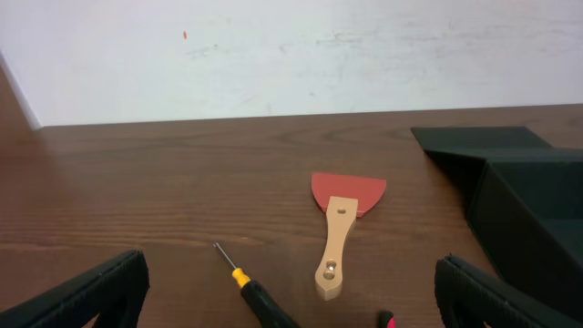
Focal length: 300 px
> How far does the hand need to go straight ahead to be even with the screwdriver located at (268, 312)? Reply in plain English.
Projected onto the approach axis, the distance from the fingertips to the screwdriver located at (268, 312) comes to 9.1cm.
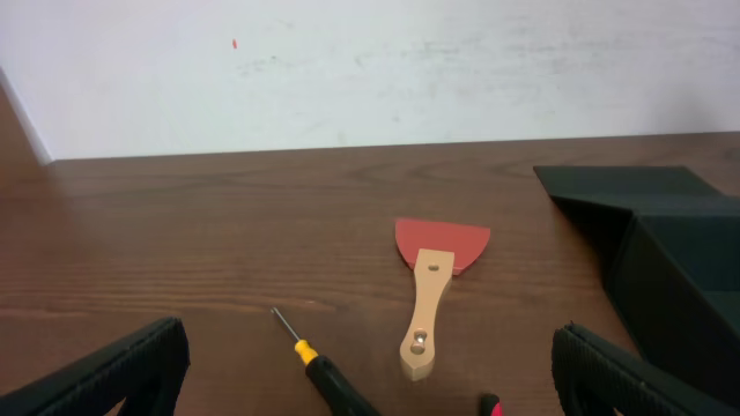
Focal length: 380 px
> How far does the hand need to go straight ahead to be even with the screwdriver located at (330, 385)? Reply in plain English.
Projected onto the approach axis, the distance from the fingertips to the screwdriver located at (330, 385) comes to 9.9cm.
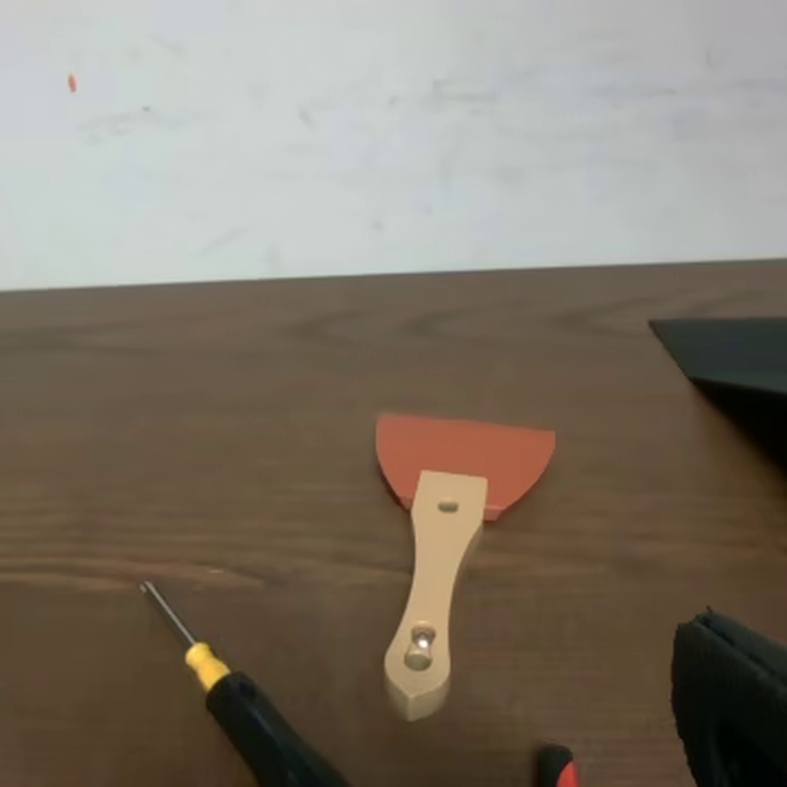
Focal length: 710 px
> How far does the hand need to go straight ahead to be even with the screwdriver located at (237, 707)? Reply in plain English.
Projected onto the approach axis, the distance from the fingertips to the screwdriver located at (237, 707) comes to 10.8cm.
